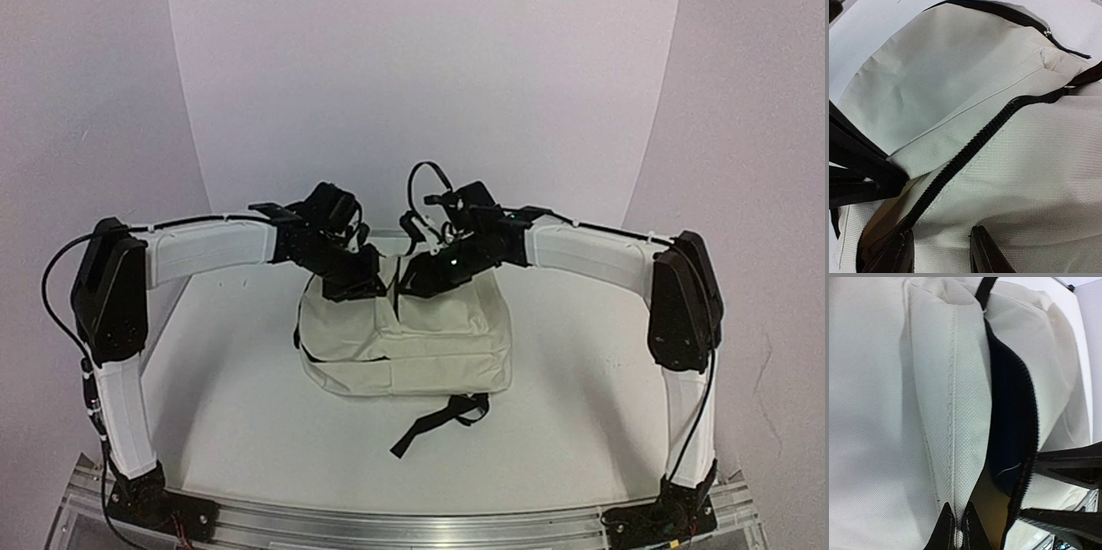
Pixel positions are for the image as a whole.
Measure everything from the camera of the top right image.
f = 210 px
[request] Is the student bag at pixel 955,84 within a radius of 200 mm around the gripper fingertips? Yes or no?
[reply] yes
